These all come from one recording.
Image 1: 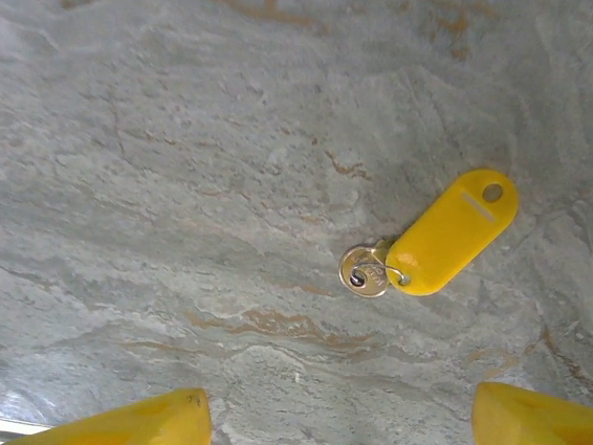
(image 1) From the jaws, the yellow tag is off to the right as seen in the photo.
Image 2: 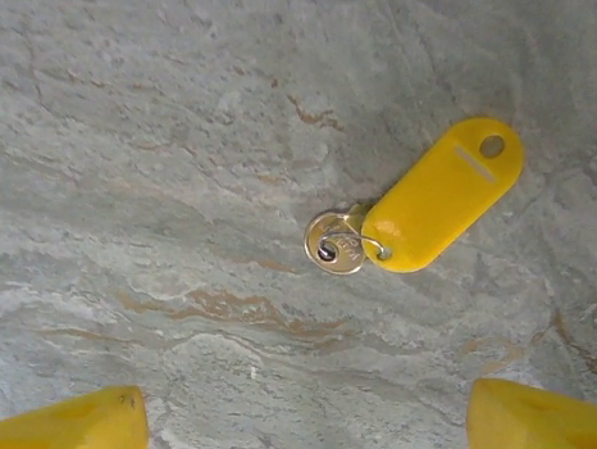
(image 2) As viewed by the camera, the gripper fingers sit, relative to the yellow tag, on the left.
